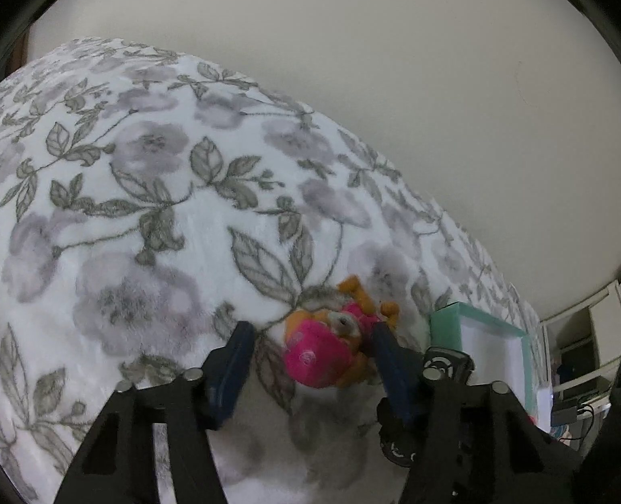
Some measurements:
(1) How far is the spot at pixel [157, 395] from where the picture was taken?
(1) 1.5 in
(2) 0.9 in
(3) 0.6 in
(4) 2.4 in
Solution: (4)
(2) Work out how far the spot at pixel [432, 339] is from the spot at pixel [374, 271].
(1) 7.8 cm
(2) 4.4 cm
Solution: (1)
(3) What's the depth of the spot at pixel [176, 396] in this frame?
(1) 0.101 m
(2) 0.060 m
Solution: (2)
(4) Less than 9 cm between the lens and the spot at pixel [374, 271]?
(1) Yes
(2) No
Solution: (2)
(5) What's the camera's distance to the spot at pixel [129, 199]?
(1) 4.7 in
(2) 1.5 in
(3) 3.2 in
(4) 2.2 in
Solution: (1)
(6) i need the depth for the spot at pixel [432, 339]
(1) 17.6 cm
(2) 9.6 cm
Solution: (1)
